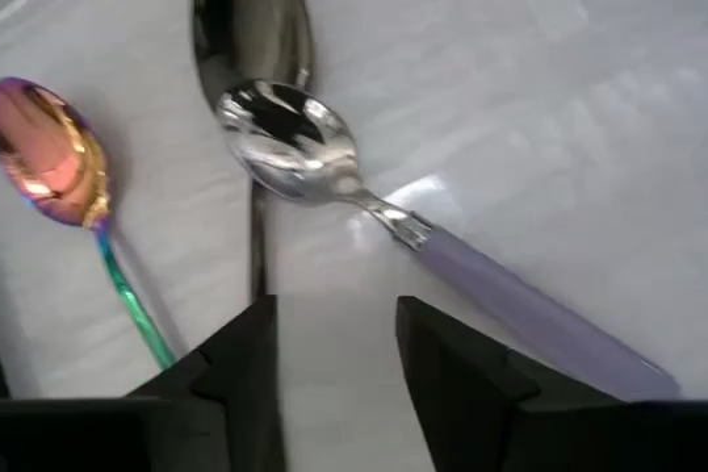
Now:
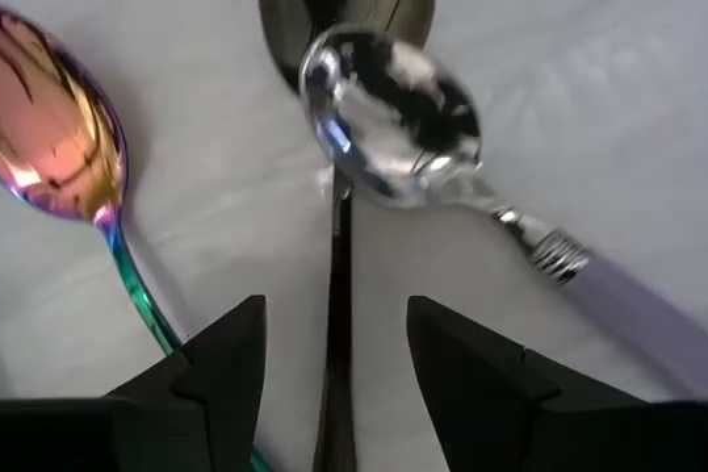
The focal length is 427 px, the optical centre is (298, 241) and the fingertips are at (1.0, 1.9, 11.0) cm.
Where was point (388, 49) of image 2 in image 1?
[276, 88]
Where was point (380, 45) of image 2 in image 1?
[270, 86]
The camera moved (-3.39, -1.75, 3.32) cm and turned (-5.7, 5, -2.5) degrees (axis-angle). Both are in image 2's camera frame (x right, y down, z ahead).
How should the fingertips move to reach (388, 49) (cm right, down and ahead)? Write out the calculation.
Same point in image 1: (276, 88)
Lens distortion: small
With the camera's turn undone = (276, 88) rotated by (5.7, -5, 2.5) degrees = (245, 35)
Shift in x = 245 - 388 = -143 px
Pixels from centre = 245 - 298 = -53 px
Depth = (focal length * move right - pixels from centre * move ahead) / shift = (427 * (-3.39) - (-53) * 3.32) / (-143) = (-1447.53 - (-175.96)) / (-143) = -1271.57 / (-143) = 8.9 cm
Right of the camera = (x - centre x) * depth / focal length = (388 - 298) * 8.9 / 427 = 1.9 cm
Down from the camera = (y - centre y) * depth / focal length = (49 - 241) * 8.9 / 427 = -4.0 cm
From the fingertips = (right, down, depth) - fingertips = (1.9, -4.0, 8.9) - (1.0, 1.9, 11.0) = (0.9, -5.9, -2.1) cm
Between the fingers? no
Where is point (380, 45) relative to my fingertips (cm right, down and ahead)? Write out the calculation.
Same point in image 1: (270, 86)
Lens distortion: small
With the camera's turn undone = (270, 86) rotated by (5.7, -5, 2.5) degrees = (238, 32)
Shift in x = 238 - 380 = -142 px
Pixels from centre = 238 - 298 = -60 px
Depth = (focal length * move right - pixels from centre * move ahead) / shift = (427 * (-3.39) - (-60) * 3.32) / (-142) = (-1447.53 - (-199.2)) / (-142) = -1248.33 / (-142) = 8.8 cm
Right of the camera = (x - centre x) * depth / focal length = (380 - 298) * 8.8 / 427 = 1.7 cm
Down from the camera = (y - centre y) * depth / focal length = (45 - 241) * 8.8 / 427 = -4.0 cm
From the fingertips = (right, down, depth) - fingertips = (1.7, -4.0, 8.8) - (1.0, 1.9, 11.0) = (0.7, -5.9, -2.2) cm
Between the fingers? no
